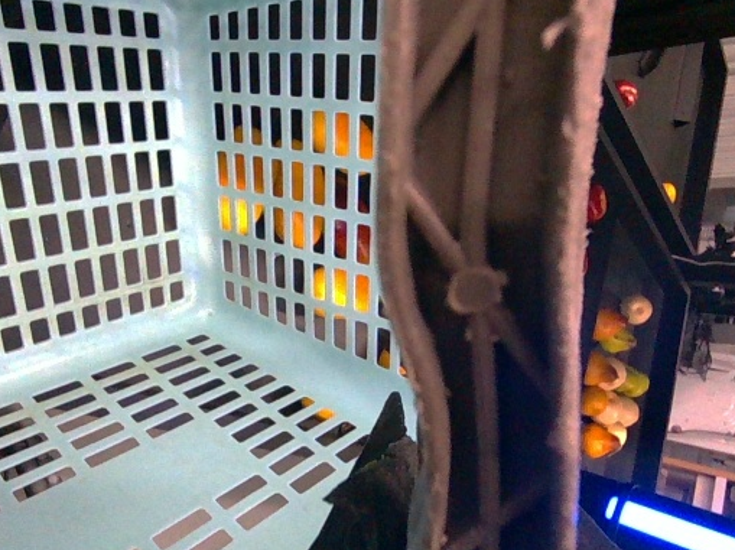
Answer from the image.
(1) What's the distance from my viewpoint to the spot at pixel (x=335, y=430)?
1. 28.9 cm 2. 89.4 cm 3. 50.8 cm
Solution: 1.
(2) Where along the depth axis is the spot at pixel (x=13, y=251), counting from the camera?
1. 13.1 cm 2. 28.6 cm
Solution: 2.
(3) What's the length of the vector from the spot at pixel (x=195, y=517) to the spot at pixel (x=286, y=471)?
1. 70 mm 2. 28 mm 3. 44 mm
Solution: 3.
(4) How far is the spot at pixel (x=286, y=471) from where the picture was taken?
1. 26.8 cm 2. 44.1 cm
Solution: 1.
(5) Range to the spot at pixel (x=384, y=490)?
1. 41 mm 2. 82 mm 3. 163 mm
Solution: 2.
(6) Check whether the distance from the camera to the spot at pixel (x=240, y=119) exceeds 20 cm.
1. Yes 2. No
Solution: 1.
